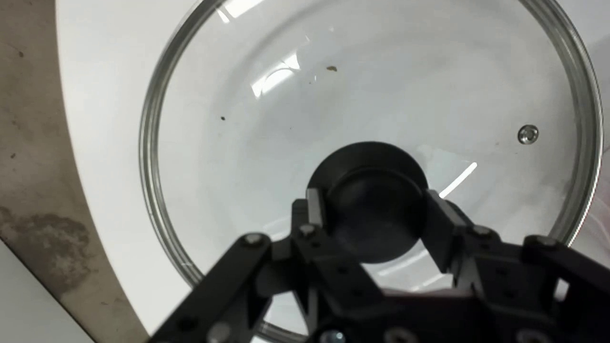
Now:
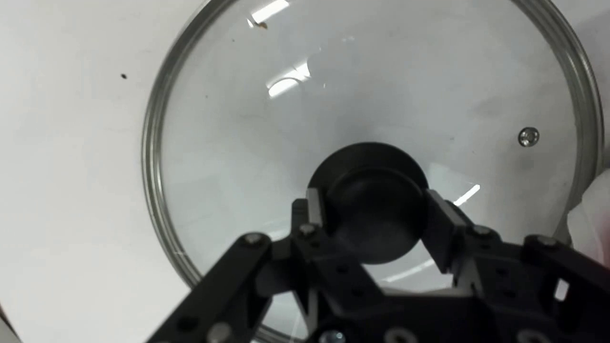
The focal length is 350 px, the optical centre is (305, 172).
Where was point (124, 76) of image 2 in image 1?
[223, 117]
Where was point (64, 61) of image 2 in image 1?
[177, 110]
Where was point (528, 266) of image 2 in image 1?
on the gripper
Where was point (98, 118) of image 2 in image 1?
[204, 152]
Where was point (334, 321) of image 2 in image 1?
on the gripper
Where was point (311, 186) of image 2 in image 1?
on the gripper
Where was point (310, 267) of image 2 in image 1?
on the gripper
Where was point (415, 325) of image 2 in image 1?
on the gripper
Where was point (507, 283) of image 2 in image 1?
on the gripper
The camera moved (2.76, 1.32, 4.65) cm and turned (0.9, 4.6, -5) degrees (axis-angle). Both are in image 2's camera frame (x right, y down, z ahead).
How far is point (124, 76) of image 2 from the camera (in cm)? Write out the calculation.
Match in image 1: (223, 117)
Lens distortion: small
Corrected for the turn = (223, 117) rotated by (-0.9, -4.6, 5) degrees = (198, 113)
Parallax in x = 198 - 124 = 74 px
Pixels from centre = 198 - 305 = -107 px
Depth = (focal length · move right - pixels from centre · move ahead) / parallax = (350 · 2.76 - (-107) · 4.65) / 74 = (966 - (-497.55)) / 74 = 1463.55 / 74 = 19.8 cm
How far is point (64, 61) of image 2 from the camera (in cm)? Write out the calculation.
Match in image 1: (177, 110)
Lens distortion: small
Corrected for the turn = (177, 110) rotated by (-0.9, -4.6, 5) degrees = (151, 101)
Parallax in x = 151 - 64 = 87 px
Pixels from centre = 151 - 305 = -154 px
Depth = (focal length · move right - pixels from centre · move ahead) / parallax = (350 · 2.76 - (-154) · 4.65) / 87 = (966 - (-716.1)) / 87 = 1682.1 / 87 = 19.3 cm
